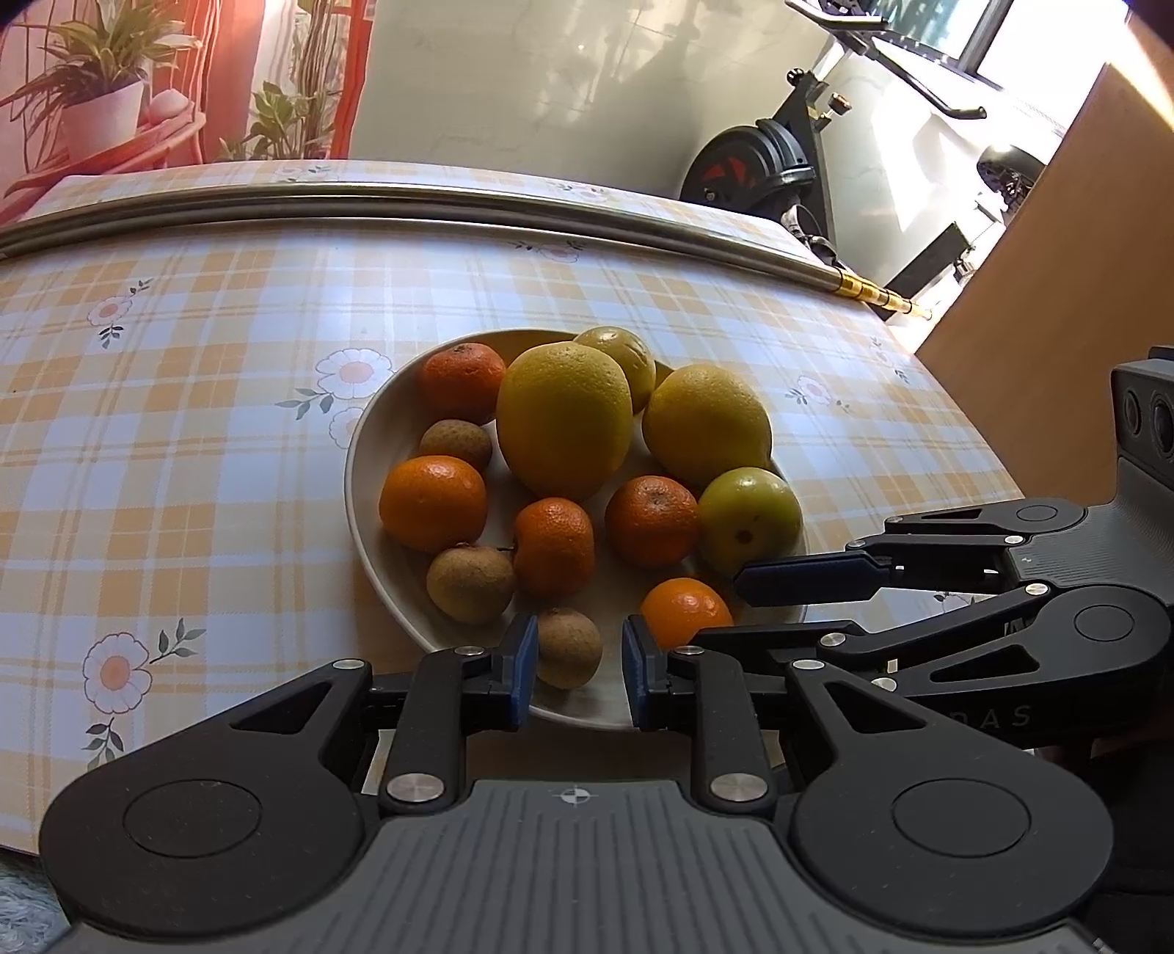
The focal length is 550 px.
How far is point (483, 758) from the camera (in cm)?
16.2
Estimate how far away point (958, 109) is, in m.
0.770
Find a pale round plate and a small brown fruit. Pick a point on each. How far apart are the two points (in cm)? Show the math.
Pale round plate: at (389, 432), depth ≈ 21.0 cm
Small brown fruit: at (569, 637), depth ≈ 16.7 cm
Offset across the image ≈ 10.0 cm
Depth offset = 21.0 − 16.7 = 4.3 cm
Straight-line distance = √(offset across the image² + depth offset²) = √(10.0² + 4.3²) = 10.9 cm
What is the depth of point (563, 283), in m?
0.359
